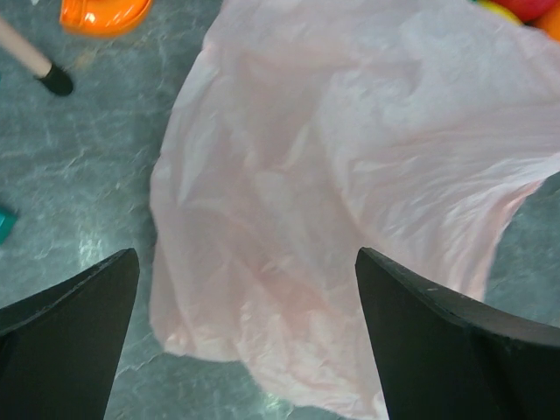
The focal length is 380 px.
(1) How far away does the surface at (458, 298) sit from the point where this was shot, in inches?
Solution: 4.0 inches
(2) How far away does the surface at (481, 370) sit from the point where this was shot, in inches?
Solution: 2.9 inches
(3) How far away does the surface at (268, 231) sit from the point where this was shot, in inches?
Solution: 9.9 inches
